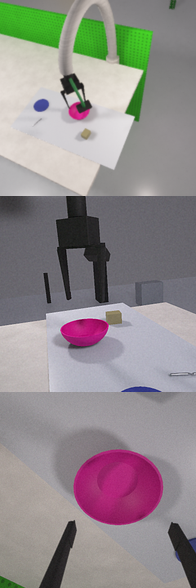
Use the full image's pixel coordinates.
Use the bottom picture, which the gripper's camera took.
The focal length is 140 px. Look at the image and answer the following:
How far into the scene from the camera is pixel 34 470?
226 mm

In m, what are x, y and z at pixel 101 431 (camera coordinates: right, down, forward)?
(0.006, -0.076, 0.183)

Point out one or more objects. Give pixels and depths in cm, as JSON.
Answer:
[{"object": "bowl", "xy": [118, 487], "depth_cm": 22.0}]

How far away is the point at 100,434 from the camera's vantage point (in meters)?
0.18

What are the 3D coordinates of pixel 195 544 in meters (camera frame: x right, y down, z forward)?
(0.198, 0.109, 0.270)

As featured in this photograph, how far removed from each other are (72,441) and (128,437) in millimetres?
77

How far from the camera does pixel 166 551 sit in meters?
0.30

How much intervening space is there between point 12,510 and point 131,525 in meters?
0.23

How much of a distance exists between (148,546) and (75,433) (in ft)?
0.86

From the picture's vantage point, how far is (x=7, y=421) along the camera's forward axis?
19.1 cm

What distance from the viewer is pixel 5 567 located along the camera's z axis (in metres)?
0.40

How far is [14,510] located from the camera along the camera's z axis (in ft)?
0.92

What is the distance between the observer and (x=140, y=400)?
0.16m

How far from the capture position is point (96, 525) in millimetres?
279

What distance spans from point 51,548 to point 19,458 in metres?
0.22

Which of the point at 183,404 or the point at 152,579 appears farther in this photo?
the point at 152,579
